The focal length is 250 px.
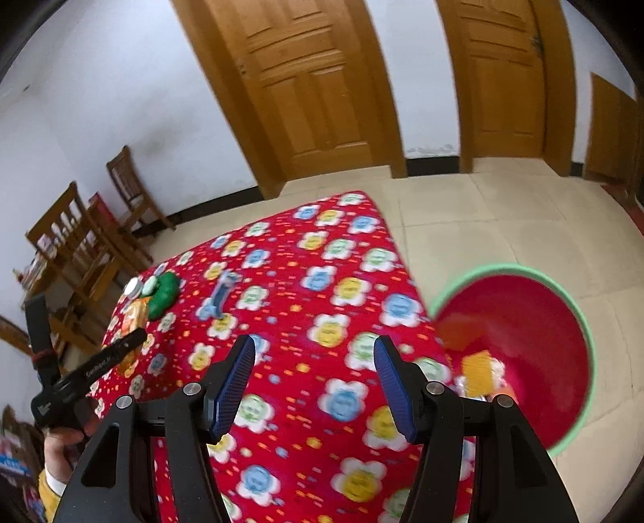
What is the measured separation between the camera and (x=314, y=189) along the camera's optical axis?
1.605 meters

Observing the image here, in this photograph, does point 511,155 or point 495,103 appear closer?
point 495,103

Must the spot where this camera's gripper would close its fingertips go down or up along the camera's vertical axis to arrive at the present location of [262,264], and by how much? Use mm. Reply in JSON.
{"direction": "up", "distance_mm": 52}

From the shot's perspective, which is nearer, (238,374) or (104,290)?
(238,374)

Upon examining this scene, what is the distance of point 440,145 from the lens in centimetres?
118.7

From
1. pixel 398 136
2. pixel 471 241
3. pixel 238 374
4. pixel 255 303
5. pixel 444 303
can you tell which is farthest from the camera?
pixel 398 136

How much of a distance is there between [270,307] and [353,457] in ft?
0.612

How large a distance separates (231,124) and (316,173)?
707mm

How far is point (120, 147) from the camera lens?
1.375 metres

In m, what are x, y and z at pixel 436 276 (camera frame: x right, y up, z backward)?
(0.472, -0.007, -0.897)

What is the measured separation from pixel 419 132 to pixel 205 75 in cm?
130.1

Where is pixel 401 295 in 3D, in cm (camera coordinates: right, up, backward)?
(8.6, -2.1, -24.0)

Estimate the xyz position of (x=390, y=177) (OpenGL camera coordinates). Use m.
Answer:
(0.465, 0.618, -1.439)

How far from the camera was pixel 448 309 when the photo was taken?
0.273 metres

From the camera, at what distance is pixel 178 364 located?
26.8 cm

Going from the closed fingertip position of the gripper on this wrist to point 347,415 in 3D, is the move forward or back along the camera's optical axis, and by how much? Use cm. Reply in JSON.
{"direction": "forward", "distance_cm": 5.2}

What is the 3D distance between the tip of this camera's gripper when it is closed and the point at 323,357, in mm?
103

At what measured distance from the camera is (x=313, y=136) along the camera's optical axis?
1.485 metres

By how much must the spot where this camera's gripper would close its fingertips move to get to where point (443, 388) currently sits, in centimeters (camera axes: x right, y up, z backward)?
(4.2, -0.2, 5.8)

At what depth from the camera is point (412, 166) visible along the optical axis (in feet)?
4.362

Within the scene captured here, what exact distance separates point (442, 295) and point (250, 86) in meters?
1.683

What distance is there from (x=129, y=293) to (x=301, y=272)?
328mm

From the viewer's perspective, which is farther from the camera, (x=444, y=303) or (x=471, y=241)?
(x=471, y=241)

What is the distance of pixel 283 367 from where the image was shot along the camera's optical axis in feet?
0.751

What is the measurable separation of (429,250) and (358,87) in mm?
1060

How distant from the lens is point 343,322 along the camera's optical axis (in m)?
0.242

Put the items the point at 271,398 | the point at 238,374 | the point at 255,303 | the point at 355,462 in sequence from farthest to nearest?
the point at 255,303, the point at 271,398, the point at 355,462, the point at 238,374
